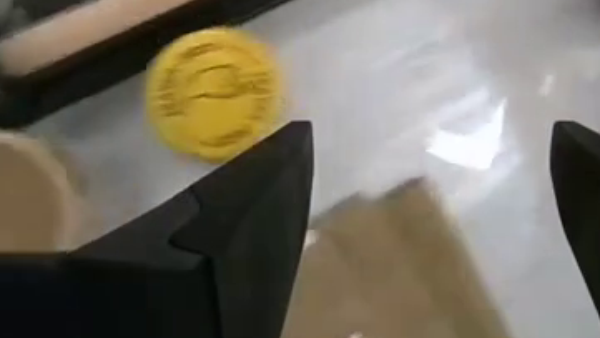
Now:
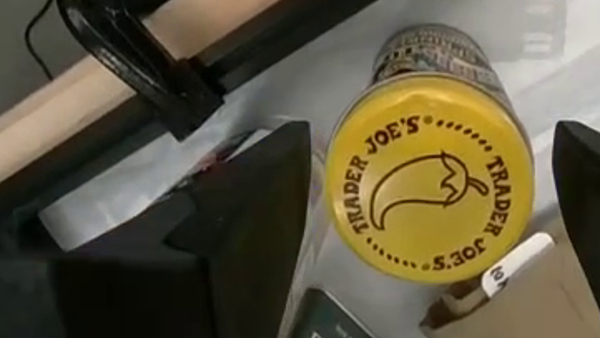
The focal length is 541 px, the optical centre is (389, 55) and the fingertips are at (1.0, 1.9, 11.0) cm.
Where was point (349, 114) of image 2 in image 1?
[161, 52]
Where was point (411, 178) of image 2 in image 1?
[205, 81]
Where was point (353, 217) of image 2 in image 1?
[163, 107]
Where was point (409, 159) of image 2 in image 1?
[205, 67]
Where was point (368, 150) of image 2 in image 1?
[176, 64]
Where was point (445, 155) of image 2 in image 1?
[228, 65]
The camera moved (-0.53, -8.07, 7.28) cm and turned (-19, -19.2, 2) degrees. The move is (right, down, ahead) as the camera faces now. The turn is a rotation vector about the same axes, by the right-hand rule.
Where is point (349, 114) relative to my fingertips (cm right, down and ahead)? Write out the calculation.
Same point in image 1: (161, 52)
Lens distortion: small
With the camera's turn undone = (161, 52) rotated by (19, 19.2, -2) degrees = (346, -124)
Parallax in y = -124 - 114 = -238 px
Pixels from centre = -124 - 55 = -179 px
Depth = (focal length * move down - pixels from centre * move ahead) / parallax = (541 * (-8.07) - (-179) * 7.28) / (-238) = (-4365.87 - (-1303.12)) / (-238) = -3062.75 / (-238) = 12.9 cm
Right of the camera = (x - centre x) * depth / focal length = (349 - 389) * 12.9 / 541 = -1.0 cm
Down from the camera = (y - centre y) * depth / focal length = (114 - 55) * 12.9 / 541 = 1.4 cm
From the fingertips = (right, down, depth) - fingertips = (-1.0, 1.4, 12.9) - (1.0, 1.9, 11.0) = (-2.0, -0.5, 1.9) cm
Between the fingers? no
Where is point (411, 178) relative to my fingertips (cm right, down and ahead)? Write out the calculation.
Same point in image 1: (205, 81)
Lens distortion: small
With the camera's turn undone = (205, 81) rotated by (19, 19.2, -2) degrees = (389, -97)
Parallax in y = -97 - 178 = -275 px
Pixels from centre = -97 - 55 = -152 px
Depth = (focal length * move down - pixels from centre * move ahead) / parallax = (541 * (-8.07) - (-152) * 7.28) / (-275) = (-4365.87 - (-1106.56)) / (-275) = -3259.31 / (-275) = 11.9 cm
Right of the camera = (x - centre x) * depth / focal length = (411 - 389) * 11.9 / 541 = 0.5 cm
Down from the camera = (y - centre y) * depth / focal length = (178 - 55) * 11.9 / 541 = 2.7 cm
From the fingertips = (right, down, depth) - fingertips = (0.5, 2.7, 11.9) - (1.0, 1.9, 11.0) = (-0.5, 0.8, 0.9) cm
Between the fingers? maybe
